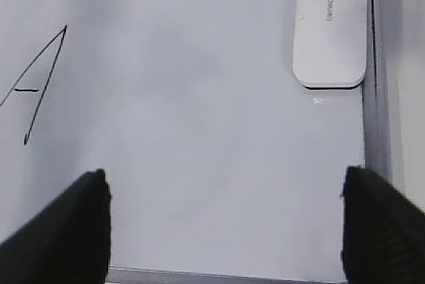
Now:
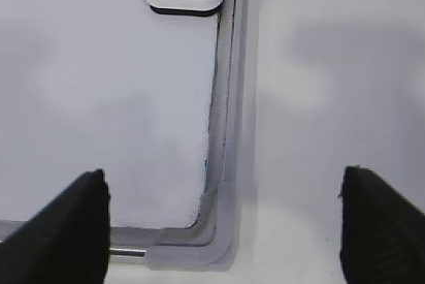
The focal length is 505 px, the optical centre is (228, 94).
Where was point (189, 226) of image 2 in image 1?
hidden
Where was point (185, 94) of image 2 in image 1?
[341, 165]
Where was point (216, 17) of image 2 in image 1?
[360, 88]
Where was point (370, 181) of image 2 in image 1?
on the gripper
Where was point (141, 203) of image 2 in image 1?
[320, 262]
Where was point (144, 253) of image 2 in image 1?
out of view
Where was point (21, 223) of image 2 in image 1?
[234, 278]
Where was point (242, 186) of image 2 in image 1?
hidden
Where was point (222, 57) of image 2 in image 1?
[369, 130]
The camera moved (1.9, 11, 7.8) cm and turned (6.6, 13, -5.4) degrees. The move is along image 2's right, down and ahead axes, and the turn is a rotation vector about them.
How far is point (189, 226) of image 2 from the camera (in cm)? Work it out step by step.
Match in image 1: hidden, so can't triangulate
Estimated depth ≈ 28.6 cm
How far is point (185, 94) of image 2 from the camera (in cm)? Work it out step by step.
Match in image 1: (341, 165)
Lens distortion: small
With the camera's turn undone = (341, 165) rotated by (-6.6, -13, 5.4) degrees = (216, 228)
Disparity in y = 228 - 94 = 134 px
Pixels from centre = 228 - 94 = 134 px
Depth = (focal length × move down - pixels from centre × move ahead) / disparity = (505 × 11 - 134 × 7.8) / 134 = (5555 - 1045.2) / 134 = 4509.8 / 134 = 33.7 cm
